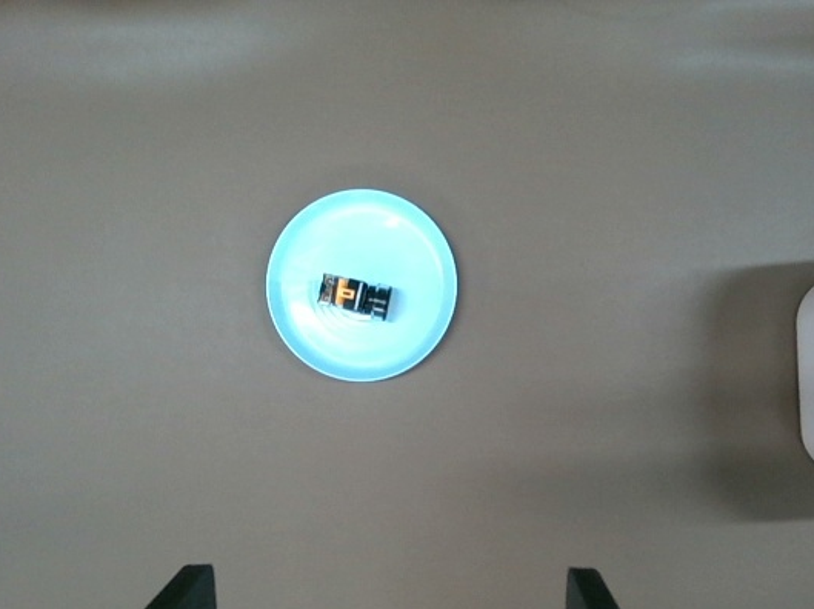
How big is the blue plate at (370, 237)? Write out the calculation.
Physical span ~ 18.5 cm
Edges: (361, 189), (361, 380)
Apparent span = 380 - 189 = 191 px
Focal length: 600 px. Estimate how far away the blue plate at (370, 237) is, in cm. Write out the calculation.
Distance from the camera = focal length * physical span / apparent span = 600 * 18.5 / 191 = 58.1 cm
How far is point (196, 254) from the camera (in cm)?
59.8
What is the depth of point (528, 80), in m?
0.59
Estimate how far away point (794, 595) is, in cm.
60.1
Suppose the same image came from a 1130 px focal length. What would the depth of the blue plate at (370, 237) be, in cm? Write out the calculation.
Distance from the camera = focal length * physical span / apparent span = 1130 * 18.5 / 191 = 109.5 cm
